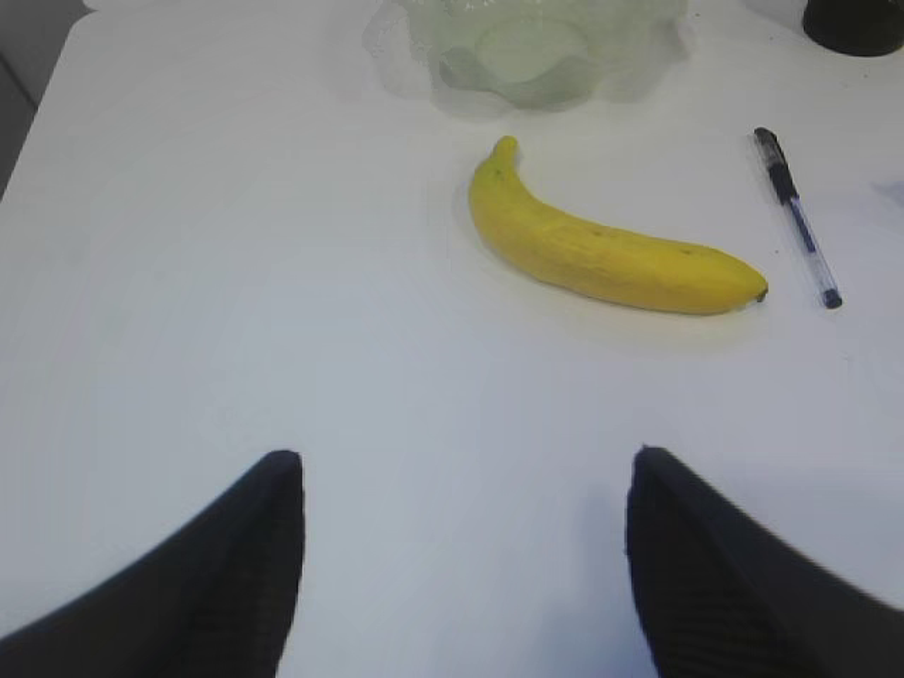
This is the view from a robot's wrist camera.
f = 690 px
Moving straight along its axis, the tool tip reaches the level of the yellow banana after 27.5 cm.
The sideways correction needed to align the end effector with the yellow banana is 8.2 cm to the right.
